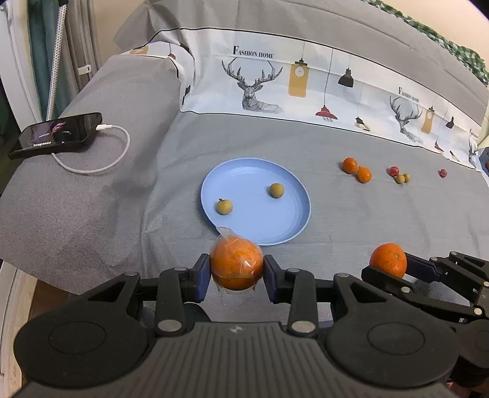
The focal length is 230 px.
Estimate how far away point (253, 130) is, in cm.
56.8
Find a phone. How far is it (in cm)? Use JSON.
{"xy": [70, 133], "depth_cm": 23.5}
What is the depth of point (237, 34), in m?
0.550
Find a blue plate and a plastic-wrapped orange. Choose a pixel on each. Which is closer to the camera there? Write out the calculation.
Blue plate: pixel (262, 219), depth ~ 39.7 cm
Plastic-wrapped orange: pixel (237, 260), depth ~ 13.1 cm
Comparison: 13.1 < 39.7
Closer to the camera: plastic-wrapped orange
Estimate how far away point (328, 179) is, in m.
0.488
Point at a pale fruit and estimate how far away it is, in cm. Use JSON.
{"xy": [225, 206], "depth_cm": 38.3}
